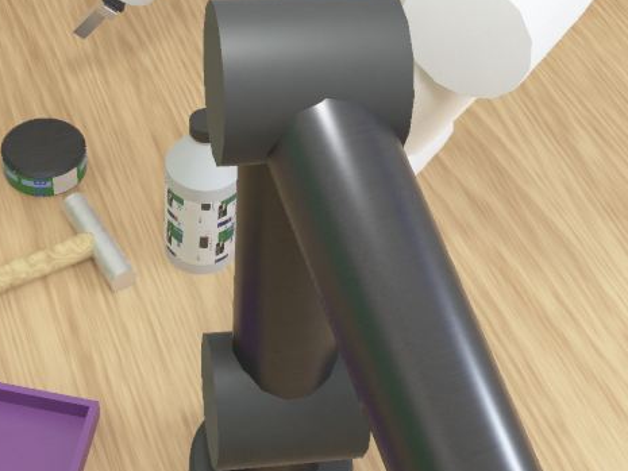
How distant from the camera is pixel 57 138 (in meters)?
1.107

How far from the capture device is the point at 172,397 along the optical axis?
969mm

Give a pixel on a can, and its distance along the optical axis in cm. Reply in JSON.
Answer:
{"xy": [43, 157], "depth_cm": 108.8}

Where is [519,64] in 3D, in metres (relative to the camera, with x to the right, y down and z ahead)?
(0.141, -0.118, 0.784)

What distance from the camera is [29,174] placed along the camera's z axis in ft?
3.524

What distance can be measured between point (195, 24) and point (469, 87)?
0.555m

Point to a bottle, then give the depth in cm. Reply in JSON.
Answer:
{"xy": [199, 204], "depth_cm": 98.3}

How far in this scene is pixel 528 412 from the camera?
1002 mm

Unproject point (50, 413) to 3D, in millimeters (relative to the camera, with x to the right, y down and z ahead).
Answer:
(-224, 152, 941)

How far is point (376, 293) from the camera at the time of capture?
60.5cm

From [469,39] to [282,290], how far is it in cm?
22.7

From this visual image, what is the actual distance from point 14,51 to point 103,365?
0.436 metres

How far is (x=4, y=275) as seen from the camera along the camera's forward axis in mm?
1003

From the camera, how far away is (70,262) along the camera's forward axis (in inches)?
40.73

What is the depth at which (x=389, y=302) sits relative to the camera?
60.3 cm
